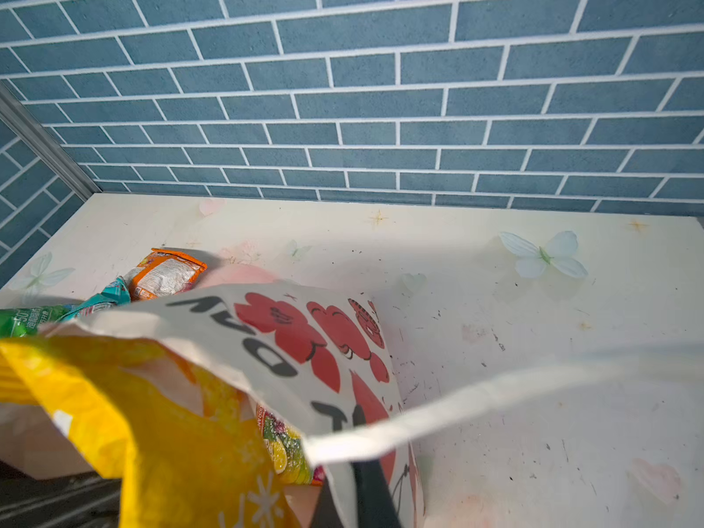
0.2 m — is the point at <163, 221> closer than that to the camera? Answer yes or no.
No

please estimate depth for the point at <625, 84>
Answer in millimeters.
355 mm

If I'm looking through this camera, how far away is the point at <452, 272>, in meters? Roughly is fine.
0.43 m

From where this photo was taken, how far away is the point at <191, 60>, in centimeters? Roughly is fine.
44 cm

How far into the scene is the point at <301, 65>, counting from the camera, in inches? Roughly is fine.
16 in

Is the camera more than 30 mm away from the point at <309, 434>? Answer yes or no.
Yes

